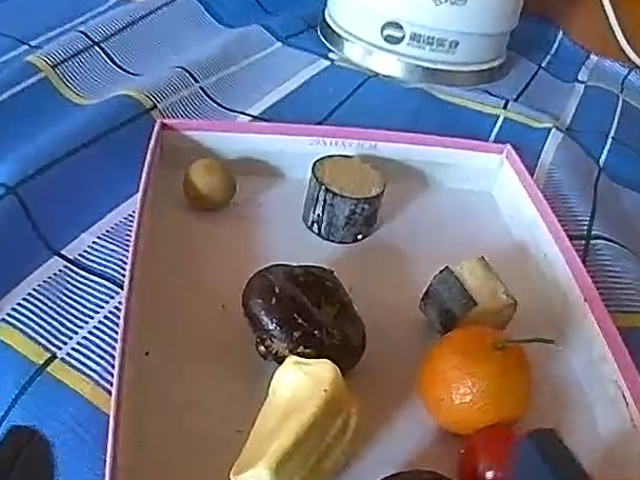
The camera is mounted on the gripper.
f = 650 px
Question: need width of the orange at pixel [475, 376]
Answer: 40 mm

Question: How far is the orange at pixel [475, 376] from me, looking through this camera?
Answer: 208 mm

